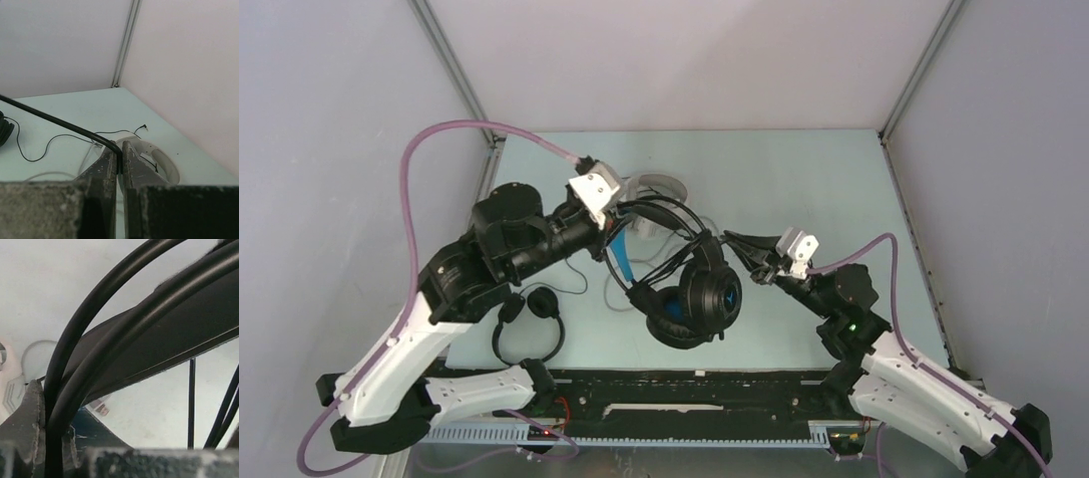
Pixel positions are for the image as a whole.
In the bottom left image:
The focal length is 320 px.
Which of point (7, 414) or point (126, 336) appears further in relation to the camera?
point (7, 414)

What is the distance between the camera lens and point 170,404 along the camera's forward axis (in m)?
0.57

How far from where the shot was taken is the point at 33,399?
11.1 centimetres

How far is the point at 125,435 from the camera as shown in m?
0.55

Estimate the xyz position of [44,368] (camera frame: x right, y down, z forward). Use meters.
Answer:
(-0.149, 0.020, 0.604)

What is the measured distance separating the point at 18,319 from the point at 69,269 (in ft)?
0.56

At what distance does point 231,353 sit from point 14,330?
0.43 m

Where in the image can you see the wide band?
(216, 304)

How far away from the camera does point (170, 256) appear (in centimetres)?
72.3

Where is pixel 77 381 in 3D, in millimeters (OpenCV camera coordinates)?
(-12, 6, 89)

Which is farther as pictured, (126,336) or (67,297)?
(67,297)

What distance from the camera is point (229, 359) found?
0.61 meters

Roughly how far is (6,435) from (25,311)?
0.62 m

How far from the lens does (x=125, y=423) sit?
1.833ft

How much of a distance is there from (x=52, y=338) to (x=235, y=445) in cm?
37.6

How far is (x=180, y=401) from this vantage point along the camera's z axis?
1.893 feet

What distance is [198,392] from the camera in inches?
23.00

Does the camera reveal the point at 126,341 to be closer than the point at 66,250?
Yes
